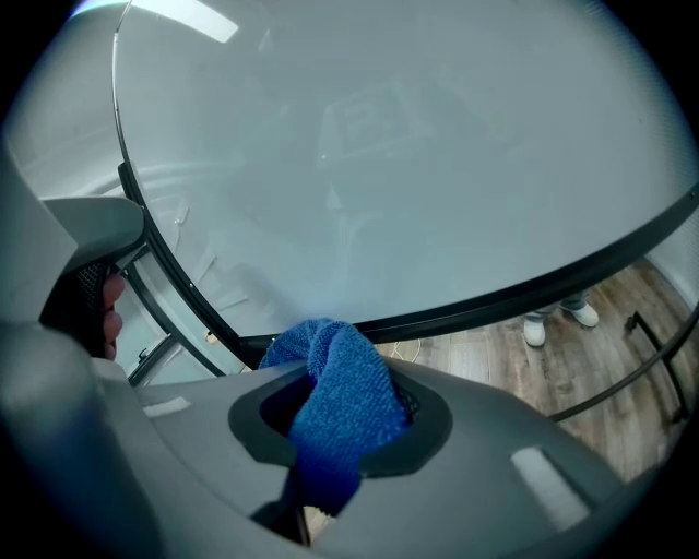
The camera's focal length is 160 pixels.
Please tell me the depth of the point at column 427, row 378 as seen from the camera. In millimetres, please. From where the picture was taken, the point at column 427, row 378 is about 68 millimeters away.
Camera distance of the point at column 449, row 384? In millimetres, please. The point at column 449, row 384 has a depth from the camera of 60 millimeters.
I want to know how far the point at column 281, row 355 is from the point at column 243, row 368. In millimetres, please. The point at column 243, row 368 lies at a distance from the point at column 281, row 355 of about 1610 millimeters.
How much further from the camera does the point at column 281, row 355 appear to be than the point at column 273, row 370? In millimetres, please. Relative to the camera, the point at column 281, row 355 is deeper than the point at column 273, row 370 by 31 millimeters.
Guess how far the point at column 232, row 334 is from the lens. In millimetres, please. The depth of the point at column 232, row 334 is 186 millimeters.
